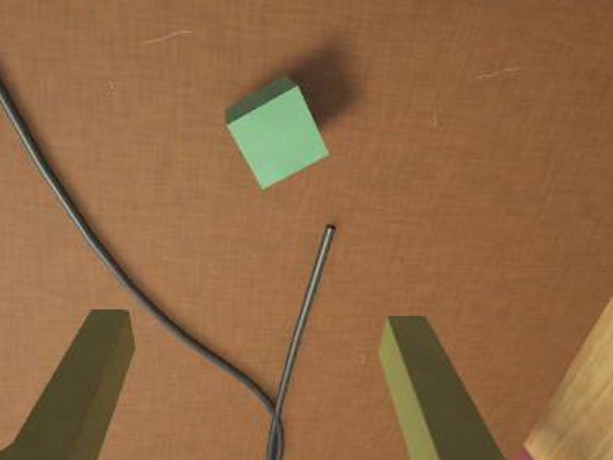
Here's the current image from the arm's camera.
Is the block at column 276, row 131 nearer the camera than pixel column 540, row 128, or is it the reverse?
Answer: block at column 276, row 131
Which has the lower depth value, pixel column 343, row 326 or pixel column 207, row 216?
Answer: pixel column 207, row 216
Need the farther of pixel column 28, row 302 and pixel column 202, row 63 from the camera.
Answer: pixel column 28, row 302
How far does the camera sit from pixel column 194, row 315 (metres)?
Answer: 0.314
What depth would a depth sensor at the camera report for pixel column 222, row 374 (metres)?
Answer: 0.345
distance the block at column 276, row 131 and pixel column 28, row 302
(Unit: metres)
Answer: 0.214
